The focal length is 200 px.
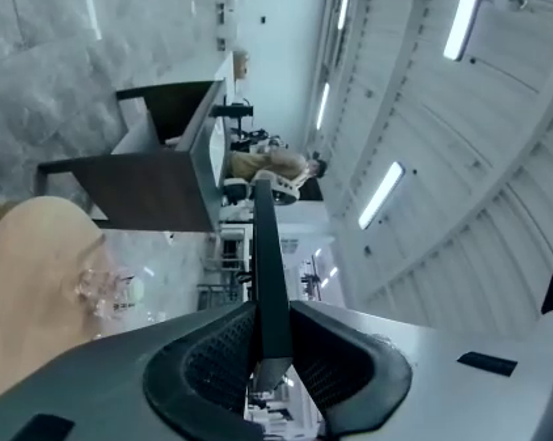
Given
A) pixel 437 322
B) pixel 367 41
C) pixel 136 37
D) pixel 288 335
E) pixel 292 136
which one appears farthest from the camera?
pixel 292 136

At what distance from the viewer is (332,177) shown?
462.2 cm

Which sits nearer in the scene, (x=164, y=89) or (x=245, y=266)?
(x=164, y=89)

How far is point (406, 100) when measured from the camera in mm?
2083

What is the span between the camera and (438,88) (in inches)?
61.16

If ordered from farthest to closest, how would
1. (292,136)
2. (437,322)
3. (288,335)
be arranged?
(292,136), (437,322), (288,335)

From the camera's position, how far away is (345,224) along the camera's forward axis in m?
4.189

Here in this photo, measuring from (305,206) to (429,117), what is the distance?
3.122 m

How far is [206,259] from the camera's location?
10.579ft

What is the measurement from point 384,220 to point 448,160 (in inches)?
53.54

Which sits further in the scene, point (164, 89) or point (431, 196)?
point (431, 196)

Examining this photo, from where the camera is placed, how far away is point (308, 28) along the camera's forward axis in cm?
322.8

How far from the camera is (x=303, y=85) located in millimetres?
4295

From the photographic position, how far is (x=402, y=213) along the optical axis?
2.421 m

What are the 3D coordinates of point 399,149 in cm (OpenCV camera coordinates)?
(169.4, -94.8, 240.2)

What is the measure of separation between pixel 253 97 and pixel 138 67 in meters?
3.908

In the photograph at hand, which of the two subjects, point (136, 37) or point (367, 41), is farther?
point (367, 41)

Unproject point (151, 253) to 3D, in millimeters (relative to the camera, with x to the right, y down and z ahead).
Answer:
(-1091, 302, 1562)

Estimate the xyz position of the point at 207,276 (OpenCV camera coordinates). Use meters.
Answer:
(-1.161, 0.973, 3.236)

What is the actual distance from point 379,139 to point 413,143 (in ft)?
2.544

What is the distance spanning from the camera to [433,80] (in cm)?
159.0

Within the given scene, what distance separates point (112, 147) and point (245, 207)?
109.40 inches

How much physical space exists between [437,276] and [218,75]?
120.26 inches
